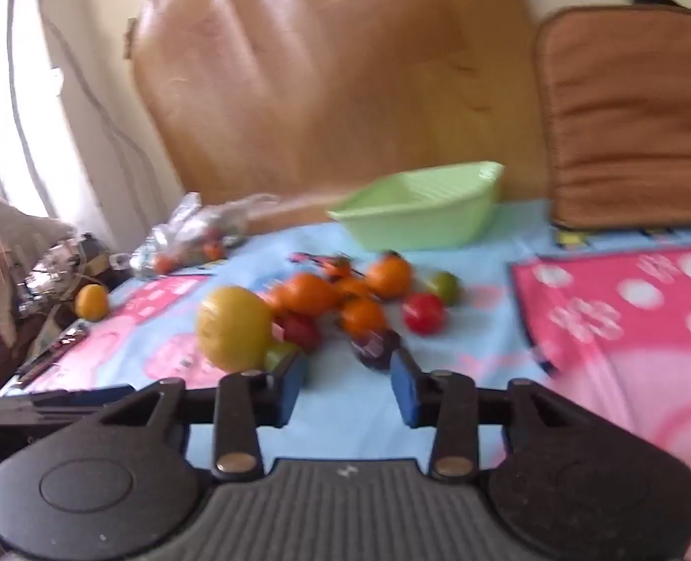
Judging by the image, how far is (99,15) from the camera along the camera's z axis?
0.59 metres

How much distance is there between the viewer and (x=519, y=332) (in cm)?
20.7

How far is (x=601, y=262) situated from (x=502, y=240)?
106 mm

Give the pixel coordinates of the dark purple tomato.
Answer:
(374,346)

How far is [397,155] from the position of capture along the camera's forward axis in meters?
0.50

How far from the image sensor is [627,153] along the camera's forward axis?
0.32 meters

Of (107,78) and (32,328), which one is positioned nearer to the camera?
(32,328)

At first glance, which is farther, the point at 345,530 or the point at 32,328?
the point at 32,328

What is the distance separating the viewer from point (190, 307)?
1.406 feet

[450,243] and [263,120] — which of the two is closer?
[450,243]

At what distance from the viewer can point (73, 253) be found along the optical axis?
757mm

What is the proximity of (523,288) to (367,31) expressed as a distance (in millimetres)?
375

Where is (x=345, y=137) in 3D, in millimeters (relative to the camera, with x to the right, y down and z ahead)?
(0, -213, 520)

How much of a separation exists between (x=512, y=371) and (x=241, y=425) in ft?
0.53

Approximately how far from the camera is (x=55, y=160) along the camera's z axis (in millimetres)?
742

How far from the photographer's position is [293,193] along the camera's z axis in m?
0.63

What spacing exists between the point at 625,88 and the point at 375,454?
44.3 centimetres

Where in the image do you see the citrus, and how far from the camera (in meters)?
(233, 327), 0.210 meters

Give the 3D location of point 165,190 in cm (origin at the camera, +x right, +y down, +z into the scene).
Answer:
(-44.3, -22.0, 81.1)
